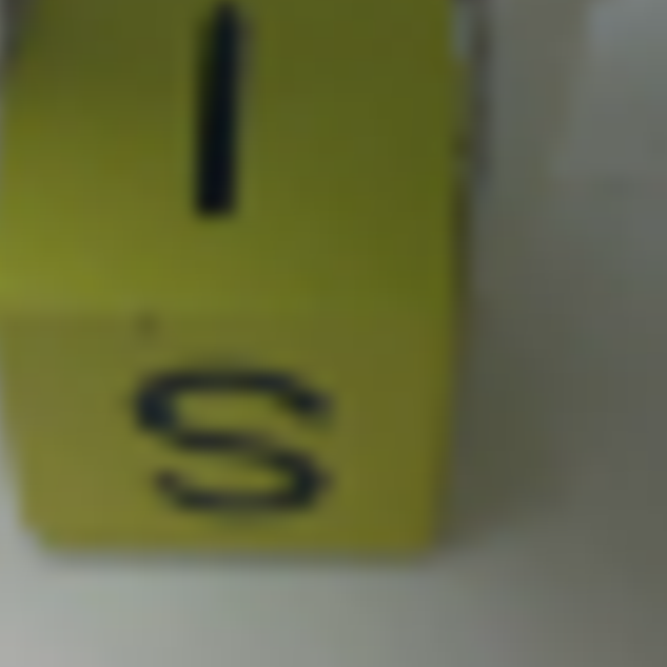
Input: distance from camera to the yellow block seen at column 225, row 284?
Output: around 15.7 centimetres
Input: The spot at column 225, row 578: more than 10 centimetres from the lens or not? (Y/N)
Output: Y
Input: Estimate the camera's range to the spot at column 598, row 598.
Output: around 16.9 centimetres
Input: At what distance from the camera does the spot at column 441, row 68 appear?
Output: around 16.5 centimetres
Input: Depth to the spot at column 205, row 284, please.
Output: around 15.7 centimetres
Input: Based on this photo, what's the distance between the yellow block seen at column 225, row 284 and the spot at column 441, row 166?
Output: around 2.0 centimetres
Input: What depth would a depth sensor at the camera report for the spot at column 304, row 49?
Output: around 16.6 centimetres
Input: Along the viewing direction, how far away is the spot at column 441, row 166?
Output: around 16.2 centimetres
